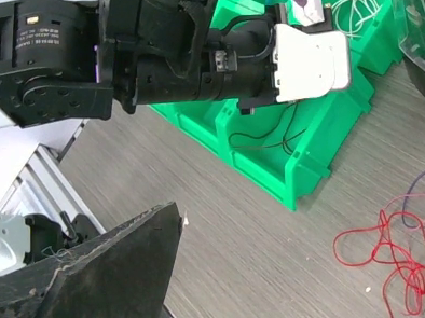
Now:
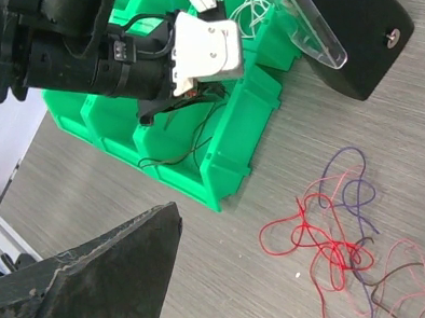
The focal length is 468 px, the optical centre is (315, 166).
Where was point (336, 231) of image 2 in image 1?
[417, 252]
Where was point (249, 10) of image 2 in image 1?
[350, 4]
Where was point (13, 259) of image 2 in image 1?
[71, 218]
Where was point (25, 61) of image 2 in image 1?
moved
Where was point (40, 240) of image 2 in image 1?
[99, 204]
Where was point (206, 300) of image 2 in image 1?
[266, 296]
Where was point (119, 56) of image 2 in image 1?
moved
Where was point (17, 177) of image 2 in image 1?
[81, 135]
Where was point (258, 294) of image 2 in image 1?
[322, 301]
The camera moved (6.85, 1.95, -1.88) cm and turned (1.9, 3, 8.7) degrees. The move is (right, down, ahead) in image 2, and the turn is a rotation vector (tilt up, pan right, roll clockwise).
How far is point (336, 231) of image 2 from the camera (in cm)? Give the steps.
In image 1: (417, 252)
Lens distortion: small
With the camera's turn undone = (417, 252) rotated by (-1.9, -3, -8.7) degrees = (405, 253)
Disparity in x = 405 - 336 = 69 px
Pixels from centre = 405 - 315 = 90 px
Depth = (focal length · move right - pixels from centre · move ahead) / disparity = (468 · 6.85 - 90 · (-1.88)) / 69 = (3205.8 - (-169.2)) / 69 = 3375 / 69 = 48.9 cm
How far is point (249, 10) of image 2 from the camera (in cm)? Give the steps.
In image 1: (350, 4)
Lens distortion: small
With the camera's turn undone = (350, 4) rotated by (-1.9, -3, -8.7) degrees = (302, 20)
Disparity in x = 302 - 249 = 53 px
Pixels from centre = 302 - 315 = -13 px
Depth = (focal length · move right - pixels from centre · move ahead) / disparity = (468 · 6.85 - (-13) · (-1.88)) / 53 = (3205.8 - 24.44) / 53 = 3181.36 / 53 = 60.0 cm
